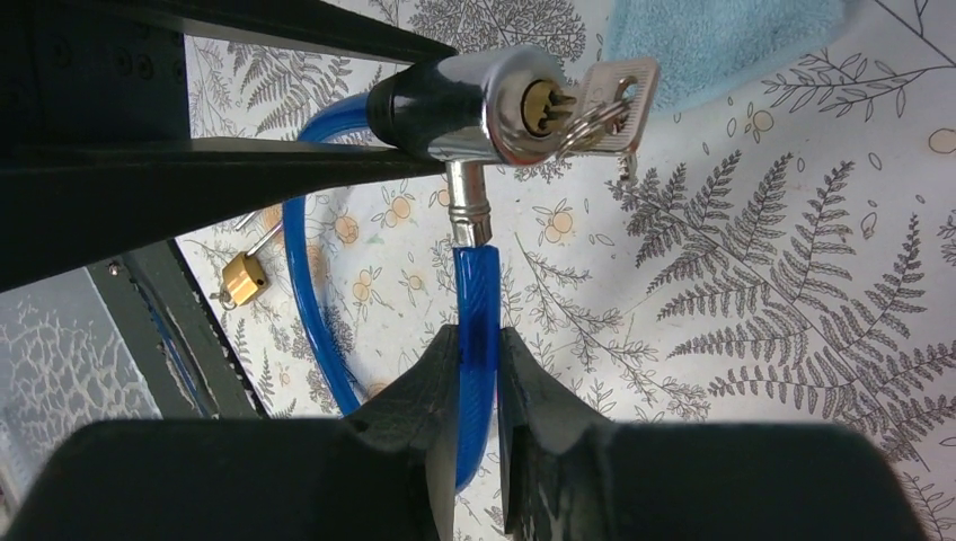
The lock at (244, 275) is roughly 1.3 in across.
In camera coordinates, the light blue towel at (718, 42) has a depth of 6.7 in.
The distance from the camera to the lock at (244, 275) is 12.9 in.
